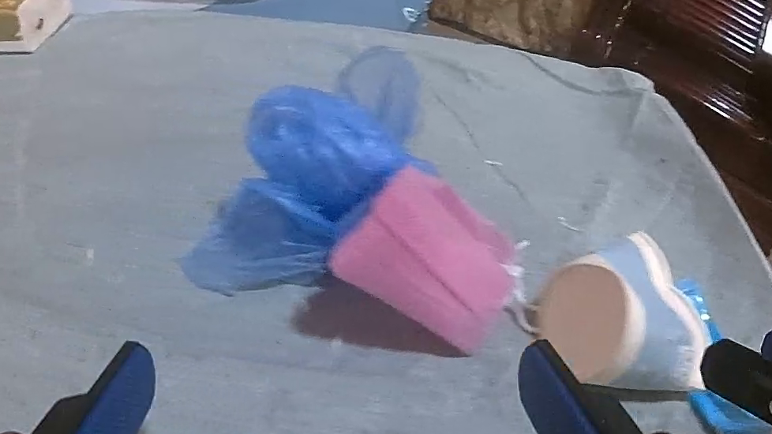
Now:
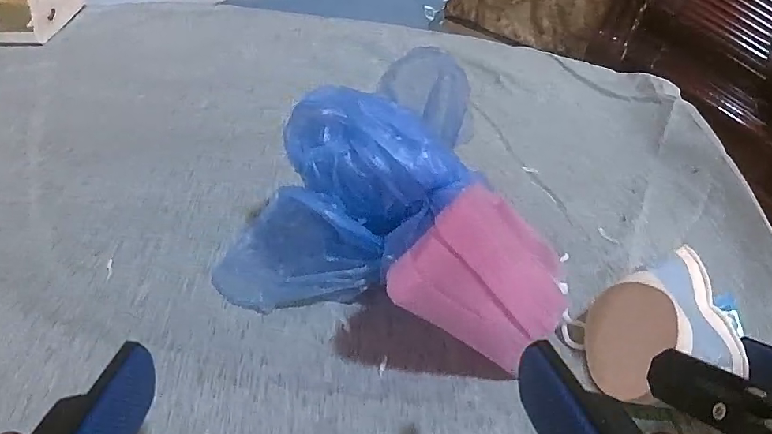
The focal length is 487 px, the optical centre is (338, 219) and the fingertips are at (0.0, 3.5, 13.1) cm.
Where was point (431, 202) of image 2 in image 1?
[376, 188]
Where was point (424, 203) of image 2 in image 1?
[370, 189]
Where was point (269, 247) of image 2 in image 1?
[235, 236]
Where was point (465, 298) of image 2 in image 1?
[408, 276]
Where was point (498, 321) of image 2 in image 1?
[441, 298]
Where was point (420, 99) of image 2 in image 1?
[374, 96]
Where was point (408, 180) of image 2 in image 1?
[355, 168]
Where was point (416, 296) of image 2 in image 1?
[363, 274]
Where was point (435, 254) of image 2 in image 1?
[376, 235]
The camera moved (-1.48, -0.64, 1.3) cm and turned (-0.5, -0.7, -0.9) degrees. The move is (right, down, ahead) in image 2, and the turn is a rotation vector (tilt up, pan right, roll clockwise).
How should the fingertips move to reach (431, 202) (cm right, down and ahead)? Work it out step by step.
In image 1: (376, 188)
Lens distortion: small
With the camera's turn undone = (376, 188) rotated by (0.5, 0.7, 0.9) degrees = (383, 184)
Parallax in x = 383 - 431 = -48 px
Pixels from centre = 383 - 338 = 45 px
Depth = (focal length × move right - pixels from centre × move ahead) / parallax = (487 × (-1.48) - 45 × 1.3) / (-48) = (-720.76 - 58.5) / (-48) = -779.26 / (-48) = 16.2 cm
Right of the camera = (x - centre x) × depth / focal length = (431 - 338) × 16.2 / 487 = 3.1 cm
Down from the camera = (y - centre y) × depth / focal length = (202 - 219) × 16.2 / 487 = -0.6 cm
From the fingertips = (right, down, depth) - fingertips = (3.1, -0.6, 16.2) - (0.0, 3.5, 13.1) = (3.1, -4.1, 3.1) cm
Between the fingers? no
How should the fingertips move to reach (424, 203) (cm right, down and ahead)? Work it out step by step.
In image 1: (370, 189)
Lens distortion: small
With the camera's turn undone = (370, 189) rotated by (0.5, 0.7, 0.9) degrees = (377, 185)
Parallax in x = 377 - 424 = -47 px
Pixels from centre = 377 - 338 = 39 px
Depth = (focal length × move right - pixels from centre × move ahead) / parallax = (487 × (-1.48) - 39 × 1.3) / (-47) = (-720.76 - 50.7) / (-47) = -771.46 / (-47) = 16.4 cm
Right of the camera = (x - centre x) × depth / focal length = (424 - 338) × 16.4 / 487 = 2.9 cm
Down from the camera = (y - centre y) × depth / focal length = (203 - 219) × 16.4 / 487 = -0.5 cm
From the fingertips = (right, down, depth) - fingertips = (2.9, -0.5, 16.4) - (0.0, 3.5, 13.1) = (2.9, -4.0, 3.3) cm
Between the fingers? no
